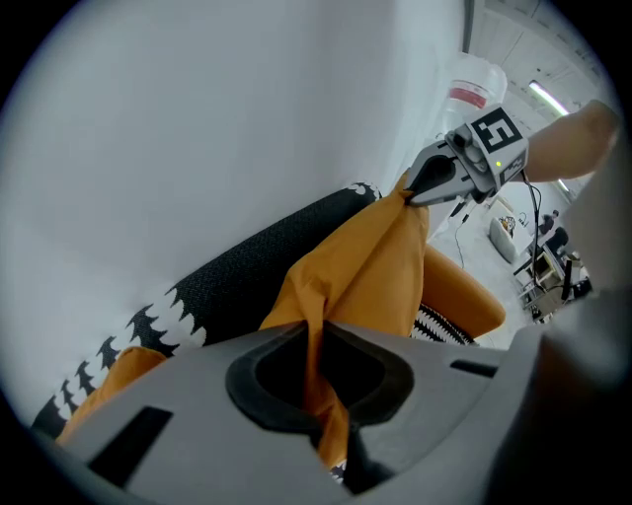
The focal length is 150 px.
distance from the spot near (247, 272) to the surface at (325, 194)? It's about 0.217m.
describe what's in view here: Two grippers are handling a piece of mustard-orange fabric beside a black and white patterned textile, with a bright workspace in the background.
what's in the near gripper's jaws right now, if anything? mustard-orange fabric
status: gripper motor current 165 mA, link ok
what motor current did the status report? 165 mA
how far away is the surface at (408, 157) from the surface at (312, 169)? Roughly 0.790m in a straight line.
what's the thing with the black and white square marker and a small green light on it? It's another hand-held gripper, with its jaws closed on the fabric.
